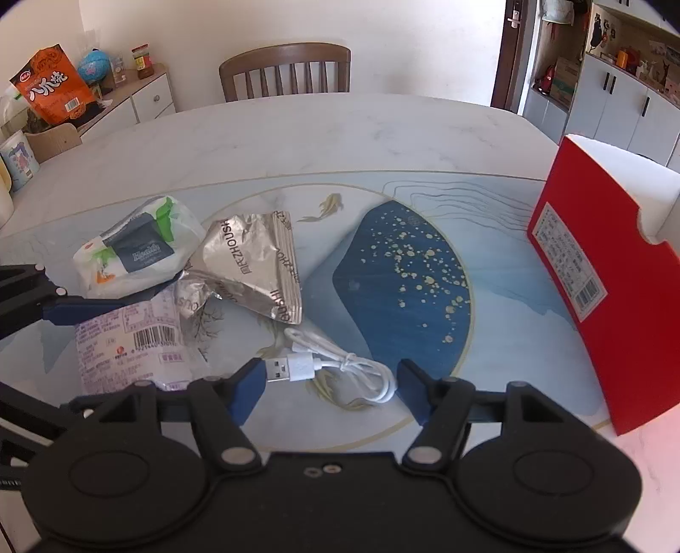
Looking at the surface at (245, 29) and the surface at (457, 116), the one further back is the surface at (245, 29).
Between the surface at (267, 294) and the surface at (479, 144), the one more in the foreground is the surface at (267, 294).
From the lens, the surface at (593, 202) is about 162 millimetres away.
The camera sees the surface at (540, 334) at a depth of 194 millimetres.
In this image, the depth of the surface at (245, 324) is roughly 205 millimetres.
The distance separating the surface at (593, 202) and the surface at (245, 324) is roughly 262 millimetres.
